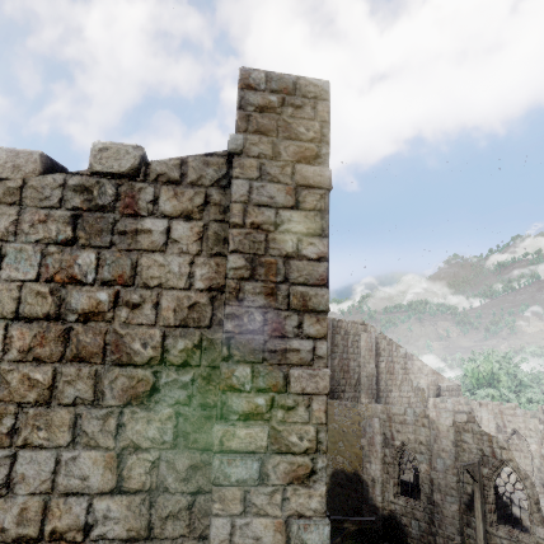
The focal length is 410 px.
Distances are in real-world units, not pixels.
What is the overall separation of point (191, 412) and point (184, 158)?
3313mm

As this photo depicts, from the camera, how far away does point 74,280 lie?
506cm

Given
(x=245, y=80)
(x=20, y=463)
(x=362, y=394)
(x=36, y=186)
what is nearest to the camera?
(x=20, y=463)

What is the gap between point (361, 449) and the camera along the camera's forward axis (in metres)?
25.0

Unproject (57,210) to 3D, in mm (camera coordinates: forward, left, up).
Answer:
(5208, 2717, 785)

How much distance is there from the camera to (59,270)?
506cm

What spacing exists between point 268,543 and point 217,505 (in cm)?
70

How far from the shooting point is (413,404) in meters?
35.5

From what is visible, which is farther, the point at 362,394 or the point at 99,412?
the point at 362,394

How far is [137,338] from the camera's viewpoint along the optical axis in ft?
16.4

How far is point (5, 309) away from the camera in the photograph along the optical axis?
16.1 feet

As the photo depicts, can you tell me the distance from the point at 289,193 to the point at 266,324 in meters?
1.74

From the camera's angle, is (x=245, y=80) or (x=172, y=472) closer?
(x=172, y=472)

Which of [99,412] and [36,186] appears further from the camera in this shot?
[36,186]

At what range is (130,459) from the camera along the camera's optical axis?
4731 millimetres

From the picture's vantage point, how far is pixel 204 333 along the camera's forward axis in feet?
16.8

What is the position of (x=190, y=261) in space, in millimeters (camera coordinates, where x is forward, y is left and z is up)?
(5283, 1059, 143)

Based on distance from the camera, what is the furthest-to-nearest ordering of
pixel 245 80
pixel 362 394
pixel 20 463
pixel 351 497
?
pixel 362 394 → pixel 351 497 → pixel 245 80 → pixel 20 463

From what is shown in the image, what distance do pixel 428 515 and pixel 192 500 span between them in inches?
836

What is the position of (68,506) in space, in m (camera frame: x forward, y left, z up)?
(4.55, 2.26, -2.60)

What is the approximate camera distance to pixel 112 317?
502 centimetres

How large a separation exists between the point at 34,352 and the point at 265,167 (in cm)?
361

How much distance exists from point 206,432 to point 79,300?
2.23 m
